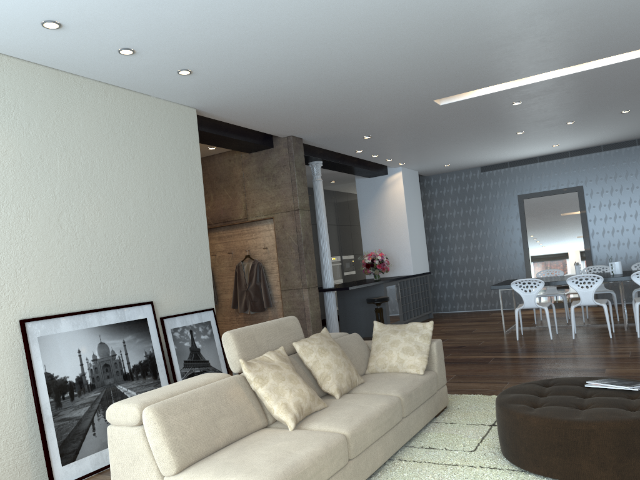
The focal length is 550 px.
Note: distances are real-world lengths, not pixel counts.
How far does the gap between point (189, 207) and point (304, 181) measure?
88.2 inches

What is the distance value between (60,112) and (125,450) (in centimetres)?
269

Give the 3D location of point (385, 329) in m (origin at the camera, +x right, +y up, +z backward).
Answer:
(0.55, -0.74, -4.62)

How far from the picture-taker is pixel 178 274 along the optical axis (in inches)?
201

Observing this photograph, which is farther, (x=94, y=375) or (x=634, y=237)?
(x=634, y=237)

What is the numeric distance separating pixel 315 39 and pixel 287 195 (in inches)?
124

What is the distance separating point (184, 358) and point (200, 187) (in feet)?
5.50

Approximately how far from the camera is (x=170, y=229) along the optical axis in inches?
201

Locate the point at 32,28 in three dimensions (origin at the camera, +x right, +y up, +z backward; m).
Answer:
(-1.85, 1.36, -3.56)

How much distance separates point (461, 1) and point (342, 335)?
271cm

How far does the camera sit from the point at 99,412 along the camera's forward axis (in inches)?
160

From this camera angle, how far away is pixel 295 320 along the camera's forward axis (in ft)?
13.3

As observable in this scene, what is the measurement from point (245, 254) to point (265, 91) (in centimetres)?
291

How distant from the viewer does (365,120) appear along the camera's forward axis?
6.76m

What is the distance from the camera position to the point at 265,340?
3.66m

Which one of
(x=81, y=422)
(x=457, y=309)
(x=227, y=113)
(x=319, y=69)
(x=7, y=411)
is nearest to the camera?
(x=7, y=411)

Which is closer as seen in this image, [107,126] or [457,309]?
[107,126]

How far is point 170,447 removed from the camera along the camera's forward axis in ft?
8.68

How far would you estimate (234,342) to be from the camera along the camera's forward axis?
342 cm

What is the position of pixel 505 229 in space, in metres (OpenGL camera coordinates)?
(3.80, 0.21, -11.33)

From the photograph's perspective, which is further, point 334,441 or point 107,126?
point 107,126

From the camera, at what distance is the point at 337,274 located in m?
12.6

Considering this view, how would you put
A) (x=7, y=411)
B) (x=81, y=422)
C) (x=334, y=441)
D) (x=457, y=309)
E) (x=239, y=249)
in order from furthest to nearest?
(x=457, y=309), (x=239, y=249), (x=81, y=422), (x=7, y=411), (x=334, y=441)
